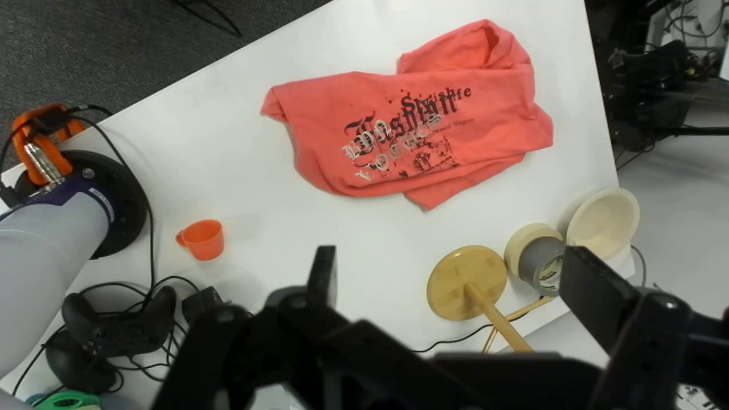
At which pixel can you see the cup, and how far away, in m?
[206,242], 0.603 m

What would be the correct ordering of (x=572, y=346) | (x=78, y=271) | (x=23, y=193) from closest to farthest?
1. (x=78, y=271)
2. (x=23, y=193)
3. (x=572, y=346)

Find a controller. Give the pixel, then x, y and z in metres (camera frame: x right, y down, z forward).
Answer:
(122, 330), at (-0.372, 0.191, 0.639)

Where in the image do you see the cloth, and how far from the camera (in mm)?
(410,134), 656 mm

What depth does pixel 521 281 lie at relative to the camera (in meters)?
0.849

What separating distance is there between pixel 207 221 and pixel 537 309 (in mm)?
690

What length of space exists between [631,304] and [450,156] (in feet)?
1.896

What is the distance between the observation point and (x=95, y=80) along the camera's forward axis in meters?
1.212

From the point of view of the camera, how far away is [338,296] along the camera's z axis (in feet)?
2.495

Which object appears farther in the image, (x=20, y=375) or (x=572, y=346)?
(x=572, y=346)

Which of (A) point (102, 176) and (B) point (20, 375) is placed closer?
(A) point (102, 176)

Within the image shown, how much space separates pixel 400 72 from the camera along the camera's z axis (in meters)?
0.636

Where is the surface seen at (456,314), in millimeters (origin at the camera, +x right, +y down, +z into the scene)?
(177, 214, 820)

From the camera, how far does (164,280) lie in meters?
0.671

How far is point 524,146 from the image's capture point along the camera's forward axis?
2.246 ft

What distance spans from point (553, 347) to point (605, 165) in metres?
0.395

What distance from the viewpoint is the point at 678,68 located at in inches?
39.39

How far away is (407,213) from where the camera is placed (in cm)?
73.1

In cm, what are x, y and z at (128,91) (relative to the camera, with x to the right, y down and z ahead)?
(-70.7, -33.9, 124.3)

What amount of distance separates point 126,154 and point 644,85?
115.6cm
